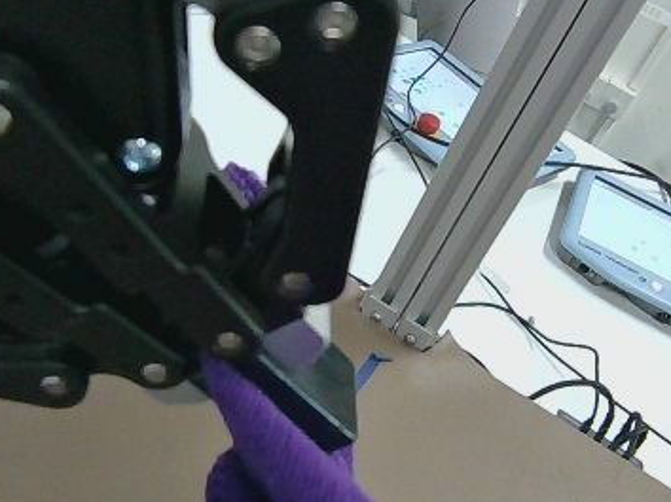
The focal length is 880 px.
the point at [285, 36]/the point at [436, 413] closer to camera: the point at [285, 36]
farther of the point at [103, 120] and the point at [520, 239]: the point at [520, 239]
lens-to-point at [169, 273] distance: 0.136 m
